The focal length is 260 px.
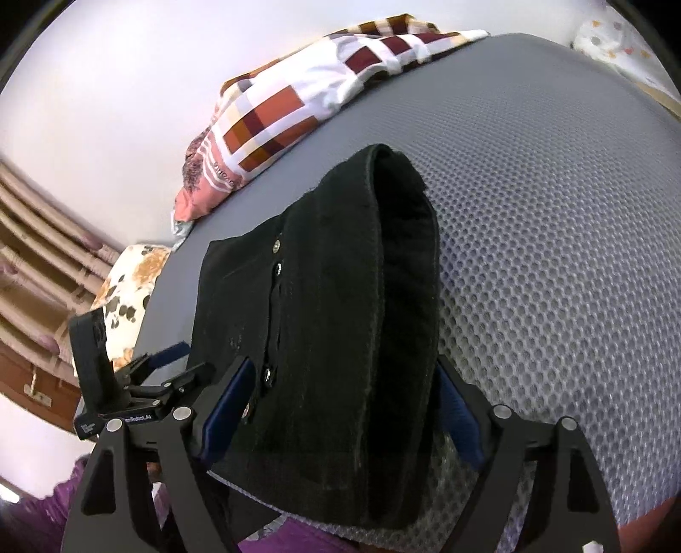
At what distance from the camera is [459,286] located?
0.125 meters

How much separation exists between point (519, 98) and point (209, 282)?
35.3 cm

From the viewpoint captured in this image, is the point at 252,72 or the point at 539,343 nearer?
the point at 539,343

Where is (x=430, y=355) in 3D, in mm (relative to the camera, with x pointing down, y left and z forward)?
(26, -36, 96)

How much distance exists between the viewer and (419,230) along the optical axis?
0.124 meters

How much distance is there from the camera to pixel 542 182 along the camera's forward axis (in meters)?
0.112

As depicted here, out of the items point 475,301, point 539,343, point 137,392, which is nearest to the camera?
point 539,343

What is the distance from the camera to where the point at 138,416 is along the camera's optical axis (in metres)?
0.148

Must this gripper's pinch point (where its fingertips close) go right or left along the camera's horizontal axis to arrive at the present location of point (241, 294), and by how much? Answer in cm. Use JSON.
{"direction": "left", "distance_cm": 7.7}

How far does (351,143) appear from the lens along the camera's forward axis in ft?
0.943

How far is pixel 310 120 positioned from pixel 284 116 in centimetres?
4.6

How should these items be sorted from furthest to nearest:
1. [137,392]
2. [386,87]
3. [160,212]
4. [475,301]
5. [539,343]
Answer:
[160,212] → [386,87] → [137,392] → [475,301] → [539,343]

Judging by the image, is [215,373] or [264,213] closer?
[215,373]

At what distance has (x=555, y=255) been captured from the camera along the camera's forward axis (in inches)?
3.75

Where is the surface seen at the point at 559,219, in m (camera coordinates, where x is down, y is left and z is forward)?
(-0.037, -0.117, 0.098)

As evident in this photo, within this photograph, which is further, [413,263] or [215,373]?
[215,373]

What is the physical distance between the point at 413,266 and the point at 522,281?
5.6 centimetres

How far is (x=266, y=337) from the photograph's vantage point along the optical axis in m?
0.157

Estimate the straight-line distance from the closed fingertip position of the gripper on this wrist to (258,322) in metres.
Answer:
0.069

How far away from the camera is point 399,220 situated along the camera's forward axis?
0.127m

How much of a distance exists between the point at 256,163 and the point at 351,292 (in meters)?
0.444

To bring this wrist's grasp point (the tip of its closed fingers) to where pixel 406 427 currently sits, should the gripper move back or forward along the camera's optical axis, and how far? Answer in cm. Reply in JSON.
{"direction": "back", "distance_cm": 4.4}

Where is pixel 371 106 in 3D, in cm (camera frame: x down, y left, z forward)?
(-26.2, -4.8, 31.1)

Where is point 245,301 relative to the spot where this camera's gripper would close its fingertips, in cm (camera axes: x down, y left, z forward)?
(-2.7, 7.1, 6.1)

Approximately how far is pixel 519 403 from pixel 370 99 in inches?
16.71

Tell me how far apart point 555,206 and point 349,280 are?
0.402 feet

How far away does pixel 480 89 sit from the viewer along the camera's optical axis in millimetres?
183
